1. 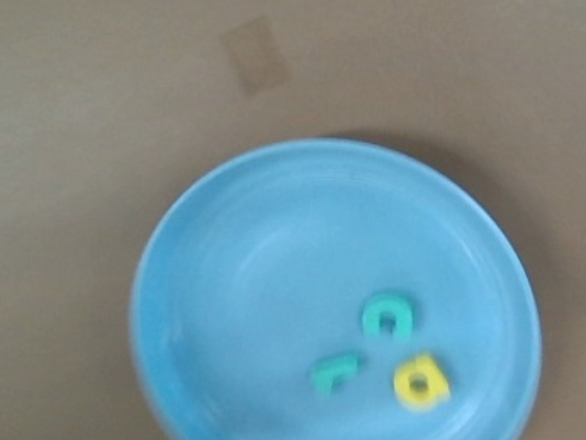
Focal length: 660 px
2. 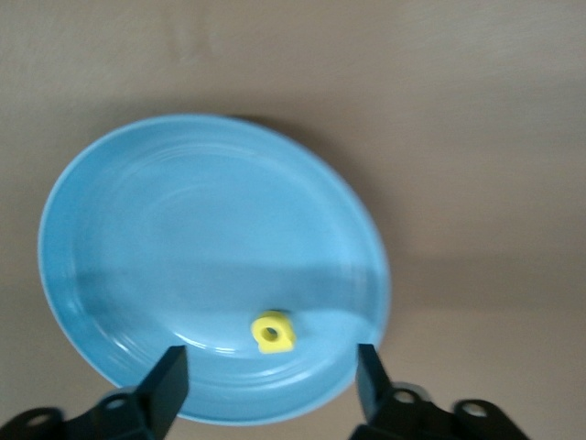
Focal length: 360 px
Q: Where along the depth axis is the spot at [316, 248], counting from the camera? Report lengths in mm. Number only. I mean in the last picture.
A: 203
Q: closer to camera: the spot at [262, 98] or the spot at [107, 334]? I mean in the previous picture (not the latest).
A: spot at [262, 98]
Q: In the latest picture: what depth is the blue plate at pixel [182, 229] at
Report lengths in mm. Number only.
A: 206
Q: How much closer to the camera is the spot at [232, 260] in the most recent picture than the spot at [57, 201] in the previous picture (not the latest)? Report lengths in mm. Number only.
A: 142
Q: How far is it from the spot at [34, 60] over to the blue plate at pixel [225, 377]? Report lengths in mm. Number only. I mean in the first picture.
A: 178
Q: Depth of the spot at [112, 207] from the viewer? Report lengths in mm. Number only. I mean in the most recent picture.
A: 200
